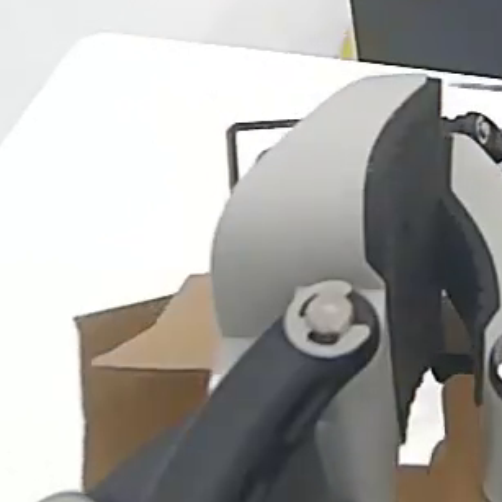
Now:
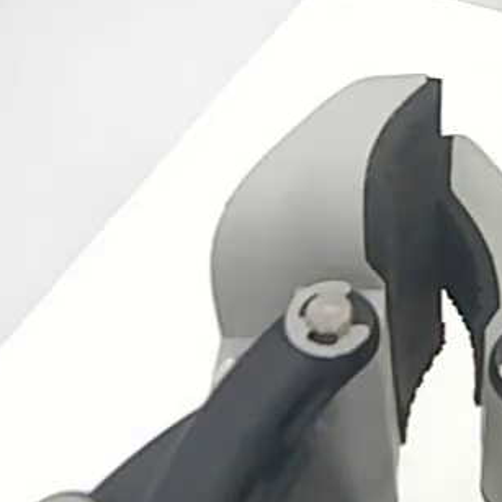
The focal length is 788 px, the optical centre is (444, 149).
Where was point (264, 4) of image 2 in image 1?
[36, 71]
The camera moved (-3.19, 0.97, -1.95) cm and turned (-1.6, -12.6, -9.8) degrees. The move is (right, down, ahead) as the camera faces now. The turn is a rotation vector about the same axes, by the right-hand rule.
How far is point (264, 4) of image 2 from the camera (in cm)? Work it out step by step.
Match in image 1: (36, 71)
Lens distortion: too large to triangulate
Depth by eye ≈ 181.4 cm
